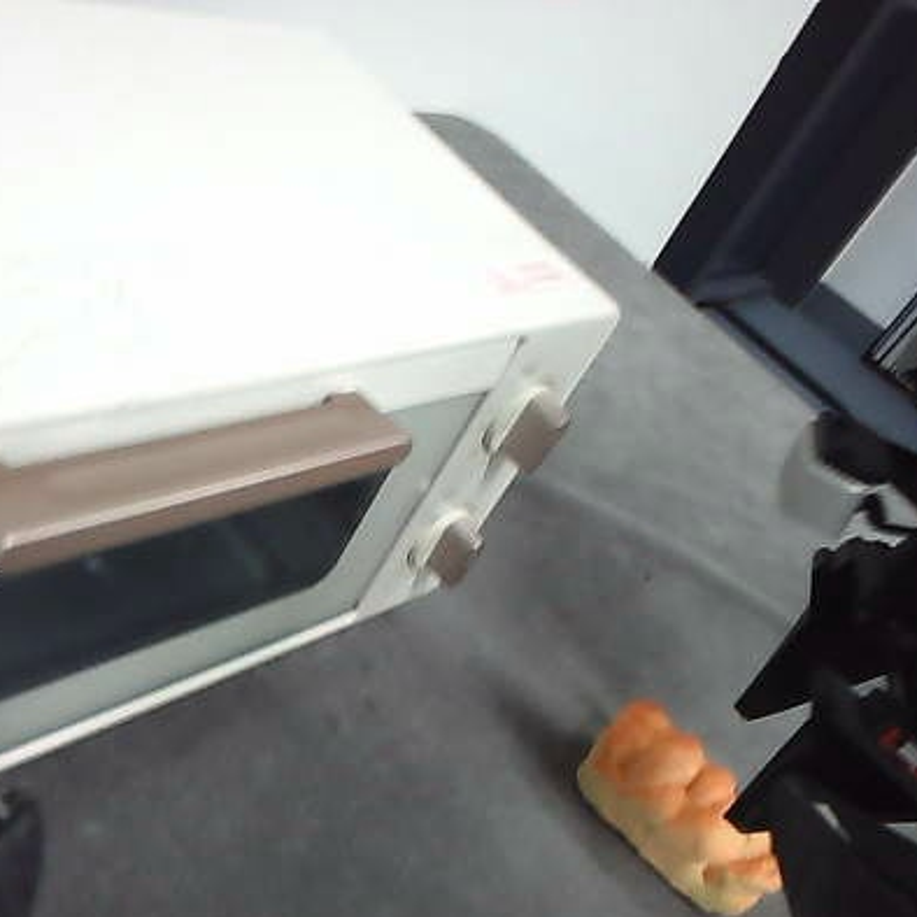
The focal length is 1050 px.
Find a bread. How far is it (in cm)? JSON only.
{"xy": [678, 804], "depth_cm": 48.3}
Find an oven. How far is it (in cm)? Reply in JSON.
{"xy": [70, 280], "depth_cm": 28.2}
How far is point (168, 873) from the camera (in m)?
0.400
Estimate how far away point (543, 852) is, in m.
0.485
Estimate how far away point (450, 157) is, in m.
0.447
